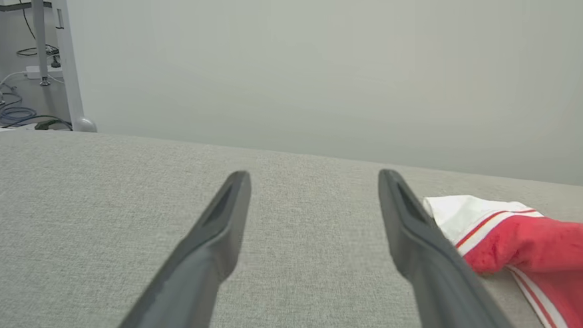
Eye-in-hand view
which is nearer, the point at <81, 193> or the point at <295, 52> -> point at <81, 193>
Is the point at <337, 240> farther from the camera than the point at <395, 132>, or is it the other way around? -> point at <395, 132>
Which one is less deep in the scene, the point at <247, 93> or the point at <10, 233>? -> point at <10, 233>
